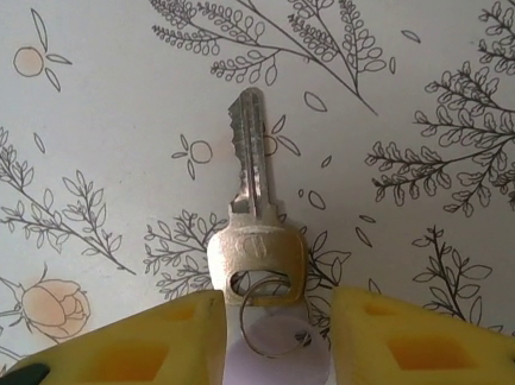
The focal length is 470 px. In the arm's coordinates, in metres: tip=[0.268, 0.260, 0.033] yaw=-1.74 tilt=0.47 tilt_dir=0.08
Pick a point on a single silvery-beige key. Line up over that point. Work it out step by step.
Single silvery-beige key: at (251, 206)
Spot straight below the gripper: (287, 280)
Gap right in the picture ≈ -0.008 m
Gap up in the picture ≈ 0.019 m
Picture right, in the arm's axes = (cos(yaw), sin(yaw)) = (cos(-1.74), sin(-1.74)) = (-0.168, -0.986)
Picture up, in the arm's axes = (-sin(yaw), cos(yaw)) = (0.986, -0.168)
Move = gap right × picture right + gap up × picture up = -0.008 × (-0.168, -0.986) + 0.019 × (0.986, -0.168) = (0.020, 0.005) m
New position = tip + move = (0.268, 0.260) + (0.020, 0.005) = (0.288, 0.265) m
Length of the move = √(0.020² + 0.005²) = 0.021 m
Already lined up (within 0.02 m)? 0.021 ≥ 0.02, so no
